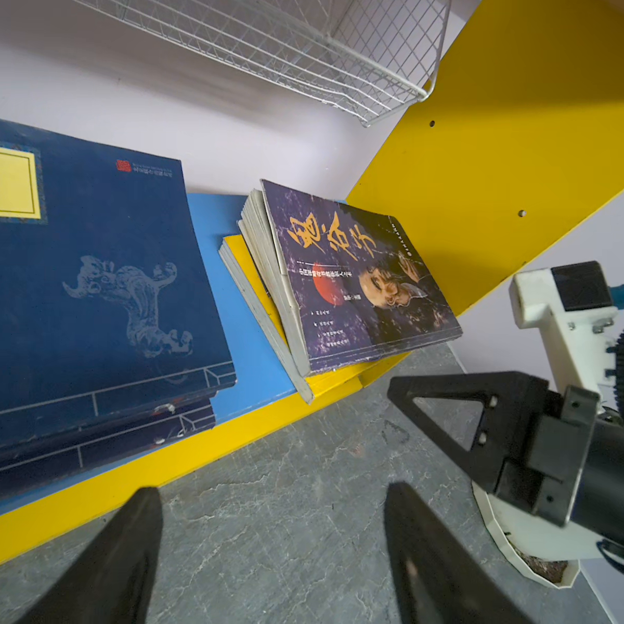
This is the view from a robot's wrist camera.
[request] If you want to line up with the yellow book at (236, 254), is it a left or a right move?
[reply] Pretty sure it's left.
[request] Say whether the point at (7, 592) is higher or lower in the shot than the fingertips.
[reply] The point at (7, 592) is lower in the shot.
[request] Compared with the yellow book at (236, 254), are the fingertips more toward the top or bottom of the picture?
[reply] The fingertips are closer to the bottom edge than the yellow book at (236, 254).
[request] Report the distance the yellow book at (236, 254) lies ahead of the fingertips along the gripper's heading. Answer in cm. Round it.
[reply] Estimated 22 centimetres.
